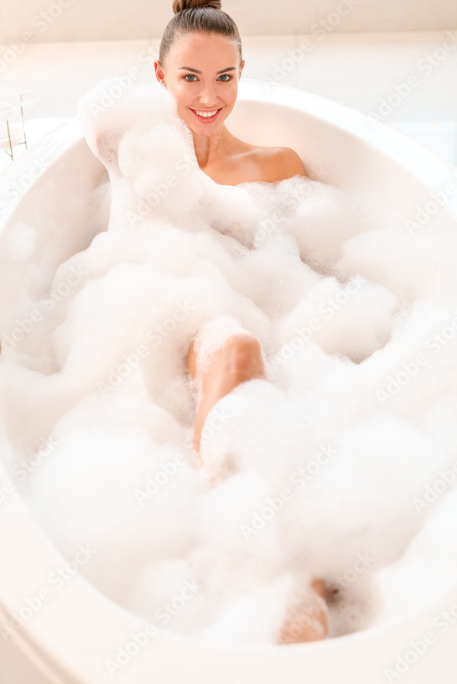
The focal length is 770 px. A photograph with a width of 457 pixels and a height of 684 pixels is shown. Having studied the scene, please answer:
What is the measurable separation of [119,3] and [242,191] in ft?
7.36

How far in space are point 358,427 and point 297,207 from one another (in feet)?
2.71

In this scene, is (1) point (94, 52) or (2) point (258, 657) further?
(1) point (94, 52)

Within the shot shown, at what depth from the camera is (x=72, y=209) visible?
1804 millimetres

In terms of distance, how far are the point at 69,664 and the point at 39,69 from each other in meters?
3.38

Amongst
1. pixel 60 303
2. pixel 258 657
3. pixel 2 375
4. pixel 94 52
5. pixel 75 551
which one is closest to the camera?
pixel 258 657

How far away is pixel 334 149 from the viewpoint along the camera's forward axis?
1942 mm

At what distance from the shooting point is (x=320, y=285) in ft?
5.73

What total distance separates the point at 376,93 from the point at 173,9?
170 centimetres

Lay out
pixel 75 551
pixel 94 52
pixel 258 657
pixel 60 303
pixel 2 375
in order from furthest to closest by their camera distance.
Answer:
pixel 94 52
pixel 60 303
pixel 2 375
pixel 75 551
pixel 258 657

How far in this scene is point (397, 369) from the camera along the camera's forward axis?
143 centimetres

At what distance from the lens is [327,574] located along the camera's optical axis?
1058mm

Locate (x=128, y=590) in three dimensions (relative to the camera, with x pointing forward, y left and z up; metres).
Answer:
(1.01, 0.13, -0.33)

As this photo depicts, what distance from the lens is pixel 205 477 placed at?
3.85 ft

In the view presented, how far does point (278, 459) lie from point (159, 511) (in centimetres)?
20

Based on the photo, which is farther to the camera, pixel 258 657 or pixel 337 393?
pixel 337 393

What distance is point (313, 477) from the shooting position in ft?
3.77

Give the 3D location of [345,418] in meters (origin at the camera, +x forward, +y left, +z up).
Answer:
(1.31, -0.20, -0.13)

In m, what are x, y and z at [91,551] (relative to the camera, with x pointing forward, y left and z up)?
(1.03, 0.18, -0.28)

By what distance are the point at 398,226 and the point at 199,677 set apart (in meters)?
1.24

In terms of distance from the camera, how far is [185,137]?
5.85 feet

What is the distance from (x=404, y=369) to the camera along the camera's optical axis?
1.42 m
